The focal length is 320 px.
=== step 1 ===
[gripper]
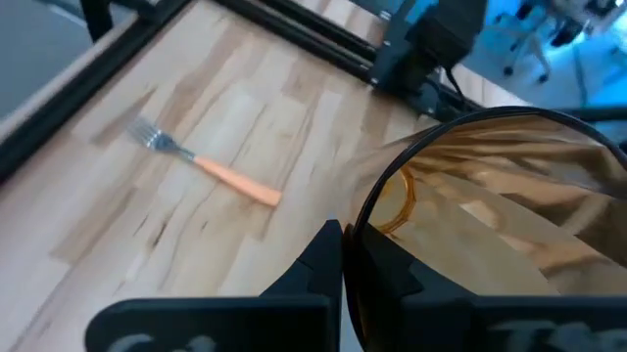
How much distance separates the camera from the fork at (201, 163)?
about 372mm
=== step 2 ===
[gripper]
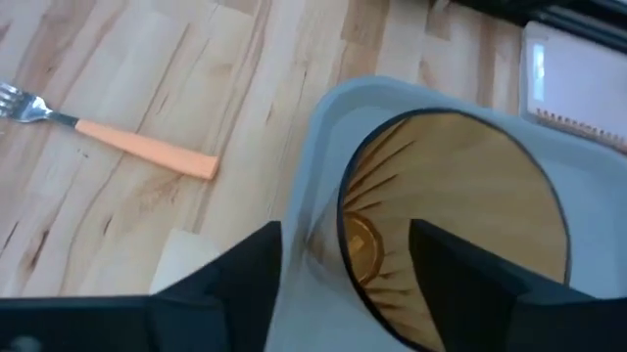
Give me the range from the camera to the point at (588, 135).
about 329mm
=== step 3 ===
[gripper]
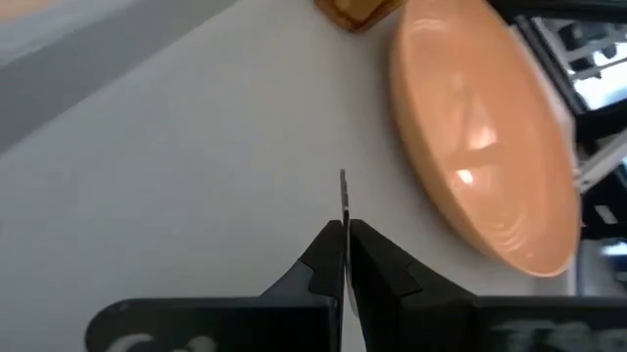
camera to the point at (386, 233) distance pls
about 189mm
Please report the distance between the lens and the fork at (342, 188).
about 172mm
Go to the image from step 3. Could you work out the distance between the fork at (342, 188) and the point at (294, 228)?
about 36mm
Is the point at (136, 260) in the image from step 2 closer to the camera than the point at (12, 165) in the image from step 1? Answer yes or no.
yes
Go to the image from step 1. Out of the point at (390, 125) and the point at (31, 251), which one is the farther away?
the point at (390, 125)
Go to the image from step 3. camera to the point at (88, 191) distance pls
about 111mm
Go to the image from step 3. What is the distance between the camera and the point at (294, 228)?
about 154mm
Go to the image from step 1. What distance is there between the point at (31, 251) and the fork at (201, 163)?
about 173mm
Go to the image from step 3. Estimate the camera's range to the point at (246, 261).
about 136mm
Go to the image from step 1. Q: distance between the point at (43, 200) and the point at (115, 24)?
about 255mm
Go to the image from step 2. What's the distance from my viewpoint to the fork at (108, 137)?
about 247mm
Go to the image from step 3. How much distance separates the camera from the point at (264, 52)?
about 174mm
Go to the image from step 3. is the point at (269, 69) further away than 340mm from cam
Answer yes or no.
no
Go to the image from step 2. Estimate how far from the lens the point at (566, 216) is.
about 303mm
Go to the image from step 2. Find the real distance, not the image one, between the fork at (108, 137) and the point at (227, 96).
about 100mm
